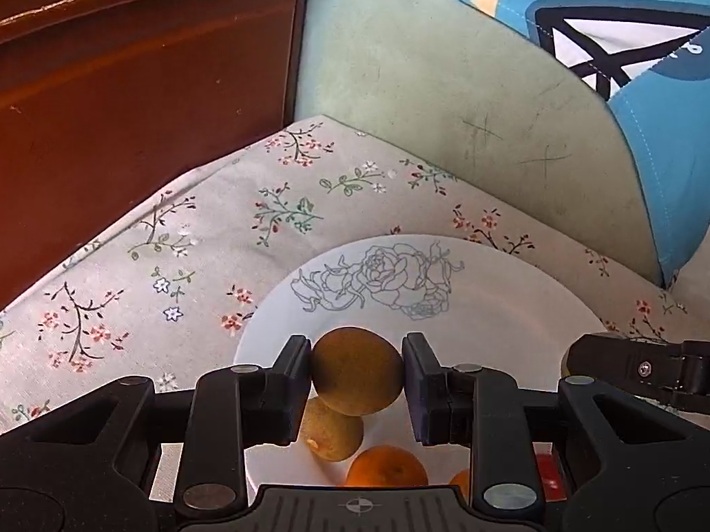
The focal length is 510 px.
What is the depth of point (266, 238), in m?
0.299
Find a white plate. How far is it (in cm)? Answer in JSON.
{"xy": [484, 307], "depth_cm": 27.9}
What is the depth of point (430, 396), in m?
0.106
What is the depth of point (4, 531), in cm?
4.4
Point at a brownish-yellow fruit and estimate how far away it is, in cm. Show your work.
Location: (354, 367)
Edge pixels: (357, 328), (357, 416)
Size in pixels = 416 − 328 = 88 px
Actual size ≈ 2.5 cm
Distance = focal length × actual size ÷ size in pixels = 510 × 2.5 ÷ 88 = 14.5 cm
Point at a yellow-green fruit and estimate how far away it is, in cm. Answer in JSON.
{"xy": [335, 435], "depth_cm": 19.2}
